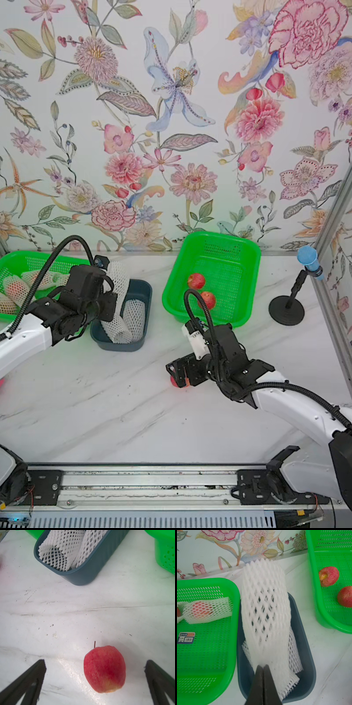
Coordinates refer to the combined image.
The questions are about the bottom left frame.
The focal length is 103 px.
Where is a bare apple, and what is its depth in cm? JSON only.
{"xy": [104, 673], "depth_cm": 12.5}
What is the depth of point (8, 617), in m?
0.30
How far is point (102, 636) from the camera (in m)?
0.20
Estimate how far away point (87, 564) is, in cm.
18.3
